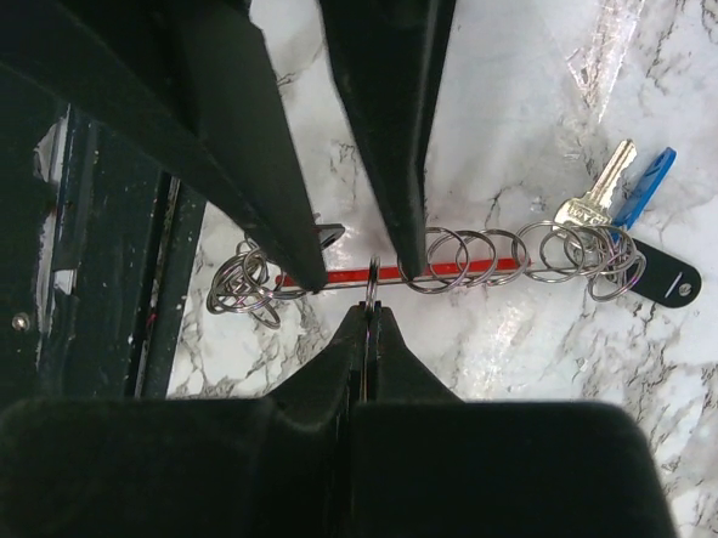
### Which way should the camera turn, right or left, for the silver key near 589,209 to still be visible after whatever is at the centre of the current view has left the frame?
right

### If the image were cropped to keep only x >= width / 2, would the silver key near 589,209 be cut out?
no

